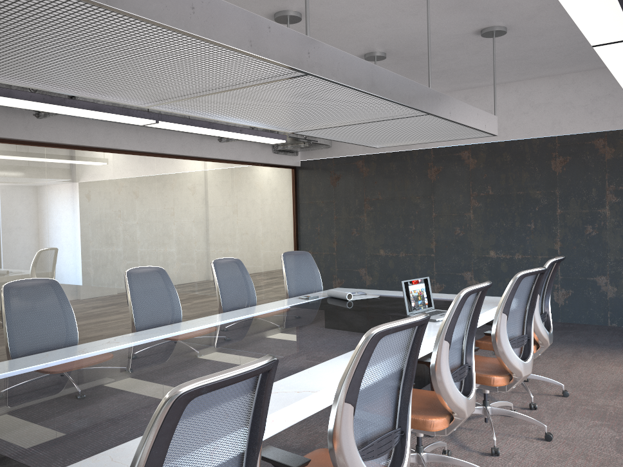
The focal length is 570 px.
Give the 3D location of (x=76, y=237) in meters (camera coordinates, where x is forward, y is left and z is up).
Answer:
(6.70, 2.76, -0.05)

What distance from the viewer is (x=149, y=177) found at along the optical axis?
7.58 m

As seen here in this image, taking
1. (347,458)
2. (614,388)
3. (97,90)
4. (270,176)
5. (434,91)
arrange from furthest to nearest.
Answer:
(270,176)
(614,388)
(434,91)
(97,90)
(347,458)

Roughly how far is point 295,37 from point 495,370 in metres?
2.54

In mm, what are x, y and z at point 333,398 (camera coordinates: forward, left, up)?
(2642, -100, -763)

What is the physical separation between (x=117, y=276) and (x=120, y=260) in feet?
0.70

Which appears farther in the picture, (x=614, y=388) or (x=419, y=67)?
(x=419, y=67)

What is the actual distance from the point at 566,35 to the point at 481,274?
364 cm

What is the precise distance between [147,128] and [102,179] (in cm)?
91

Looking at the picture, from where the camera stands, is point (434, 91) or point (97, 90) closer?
point (97, 90)

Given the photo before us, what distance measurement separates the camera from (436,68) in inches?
281

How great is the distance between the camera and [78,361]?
3.25 meters

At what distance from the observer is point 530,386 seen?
4.99 meters

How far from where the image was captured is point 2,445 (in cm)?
204

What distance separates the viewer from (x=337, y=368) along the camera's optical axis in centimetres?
293

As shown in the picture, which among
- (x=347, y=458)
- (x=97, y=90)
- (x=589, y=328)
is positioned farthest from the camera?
(x=589, y=328)

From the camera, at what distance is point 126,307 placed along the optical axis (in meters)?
7.27

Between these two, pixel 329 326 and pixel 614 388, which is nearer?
pixel 329 326

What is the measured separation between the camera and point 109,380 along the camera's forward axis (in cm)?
284

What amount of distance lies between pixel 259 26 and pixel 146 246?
5.35 m

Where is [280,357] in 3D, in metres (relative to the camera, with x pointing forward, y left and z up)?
(3.21, 0.18, -0.70)

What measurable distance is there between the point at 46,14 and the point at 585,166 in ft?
23.4

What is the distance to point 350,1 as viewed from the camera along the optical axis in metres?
4.83
